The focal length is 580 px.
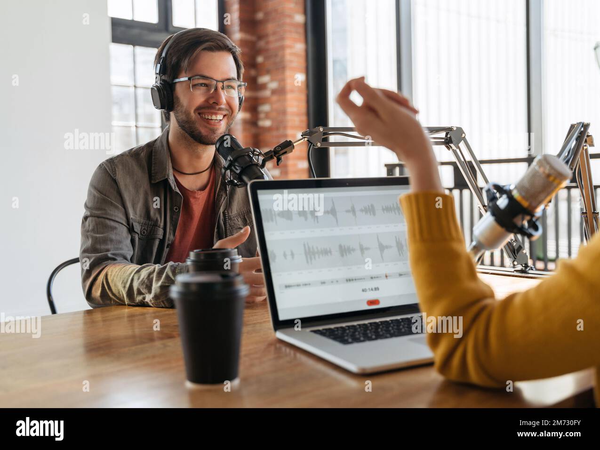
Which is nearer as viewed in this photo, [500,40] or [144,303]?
[144,303]

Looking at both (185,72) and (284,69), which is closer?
(185,72)

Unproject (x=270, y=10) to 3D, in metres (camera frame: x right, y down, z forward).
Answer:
(-0.24, -1.78, 4.81)

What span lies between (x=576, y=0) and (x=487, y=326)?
13.3 ft

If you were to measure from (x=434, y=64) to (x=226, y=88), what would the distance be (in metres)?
3.25

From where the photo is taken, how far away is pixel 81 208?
3769mm

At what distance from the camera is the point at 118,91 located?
4.26m

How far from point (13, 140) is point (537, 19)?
11.6ft

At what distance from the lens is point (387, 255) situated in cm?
103

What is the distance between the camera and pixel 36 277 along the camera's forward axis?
3562 mm

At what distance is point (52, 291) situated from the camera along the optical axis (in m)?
3.58

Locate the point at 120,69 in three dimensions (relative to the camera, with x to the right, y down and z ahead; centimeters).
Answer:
(-133, -115, 427)

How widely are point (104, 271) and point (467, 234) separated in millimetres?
3664

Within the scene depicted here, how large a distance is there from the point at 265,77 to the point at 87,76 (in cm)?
160

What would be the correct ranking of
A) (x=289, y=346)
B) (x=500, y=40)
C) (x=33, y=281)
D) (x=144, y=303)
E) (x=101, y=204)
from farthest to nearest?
(x=500, y=40) > (x=33, y=281) > (x=101, y=204) > (x=144, y=303) > (x=289, y=346)

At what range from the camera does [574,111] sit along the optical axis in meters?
4.04

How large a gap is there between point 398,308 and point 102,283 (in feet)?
2.17

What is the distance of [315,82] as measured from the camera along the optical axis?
4950 millimetres

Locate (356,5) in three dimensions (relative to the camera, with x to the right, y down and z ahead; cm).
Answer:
(47, -184, 486)

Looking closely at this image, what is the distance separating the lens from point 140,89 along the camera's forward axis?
4379mm

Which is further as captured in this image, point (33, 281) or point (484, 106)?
point (484, 106)

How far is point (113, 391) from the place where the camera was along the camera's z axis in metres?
0.67

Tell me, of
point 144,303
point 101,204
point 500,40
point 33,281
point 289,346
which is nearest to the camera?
point 289,346
